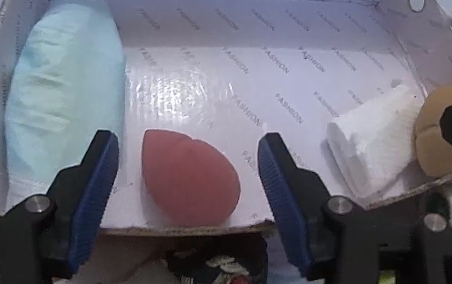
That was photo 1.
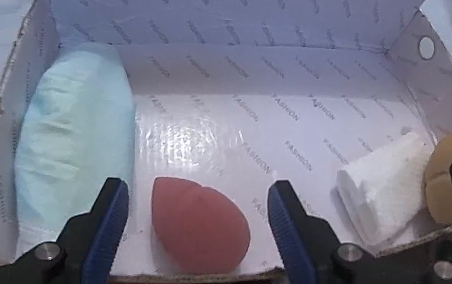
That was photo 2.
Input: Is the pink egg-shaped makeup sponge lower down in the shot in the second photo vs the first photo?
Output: yes
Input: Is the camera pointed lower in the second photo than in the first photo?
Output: no
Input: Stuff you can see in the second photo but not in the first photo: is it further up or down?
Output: up
